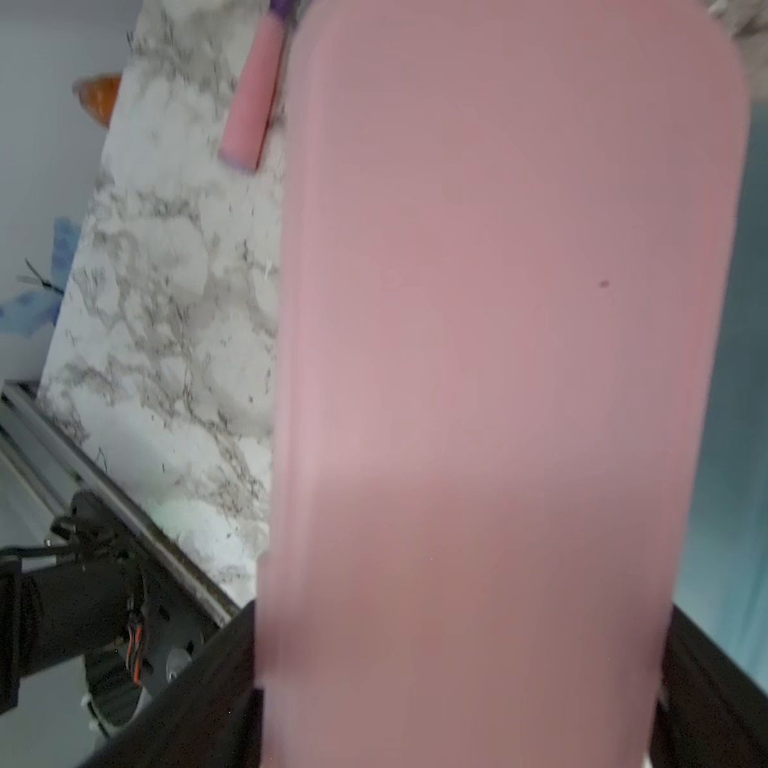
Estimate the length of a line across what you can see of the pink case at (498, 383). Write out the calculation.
True size ≈ 6.7 cm
Endpoints: (278, 371), (705, 396)
Size in the image = √((705 − 278)² + (396 − 371)²) = 428 px
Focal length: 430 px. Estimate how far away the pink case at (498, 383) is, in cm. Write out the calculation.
Distance from the camera = focal length × true size ÷ size in the image = 430 × 6.7 ÷ 428 = 6.7 cm
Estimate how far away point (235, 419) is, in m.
0.313
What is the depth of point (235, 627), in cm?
8.3
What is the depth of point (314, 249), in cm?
6.3
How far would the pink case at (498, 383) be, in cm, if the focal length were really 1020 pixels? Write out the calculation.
Distance from the camera = focal length × true size ÷ size in the image = 1020 × 6.7 ÷ 428 = 16.0 cm
